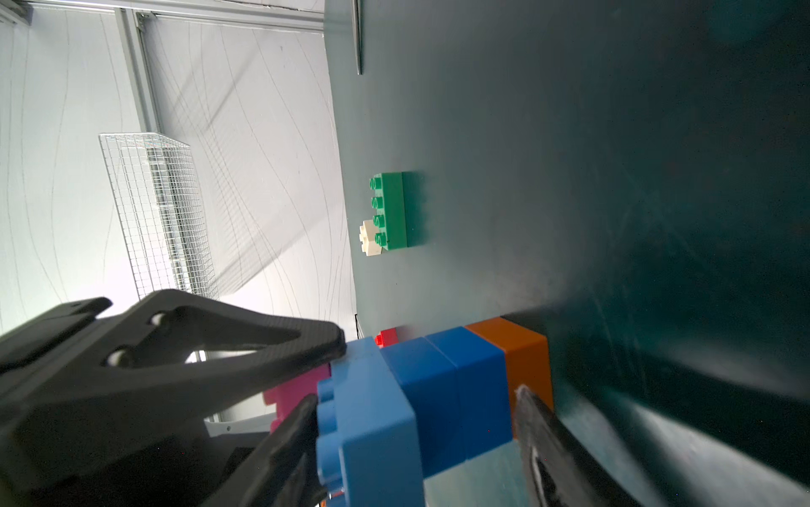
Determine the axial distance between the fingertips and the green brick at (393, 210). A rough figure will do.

18 cm

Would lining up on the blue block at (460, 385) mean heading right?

Yes

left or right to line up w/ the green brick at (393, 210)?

Left

